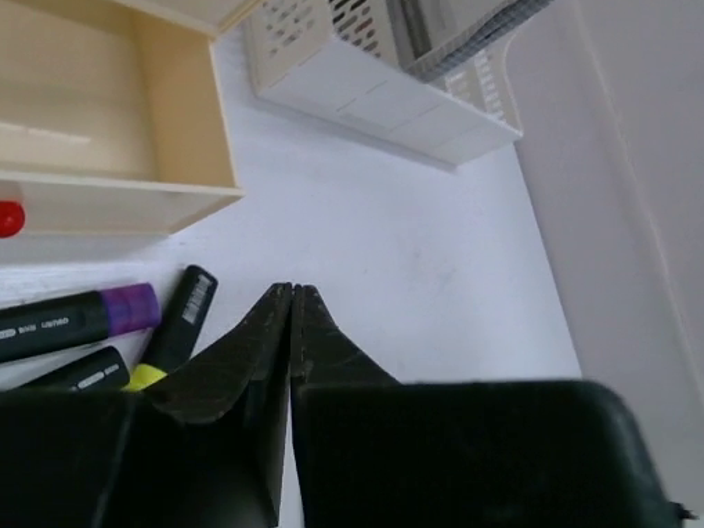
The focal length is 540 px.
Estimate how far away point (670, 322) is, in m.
0.692
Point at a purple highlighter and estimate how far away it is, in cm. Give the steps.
Pixel: (7, 335)
Opposite edges: (44, 302), (54, 350)
Apparent size = sqrt((54 - 44)^2 + (350 - 302)^2) = 49 px
True size: about 2.4 cm
Distance from the camera = focal length * true size / apparent size = 540 * 2.4 / 49 = 26.4 cm
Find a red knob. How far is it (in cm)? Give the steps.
Pixel: (0, 217)
Opposite edges: (0, 201), (0, 238)
Apparent size = 238 - 201 = 37 px
True size: about 1.6 cm
Distance from the camera = focal length * true size / apparent size = 540 * 1.6 / 37 = 23.4 cm
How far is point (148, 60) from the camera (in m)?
0.357
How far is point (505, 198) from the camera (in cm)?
75.9
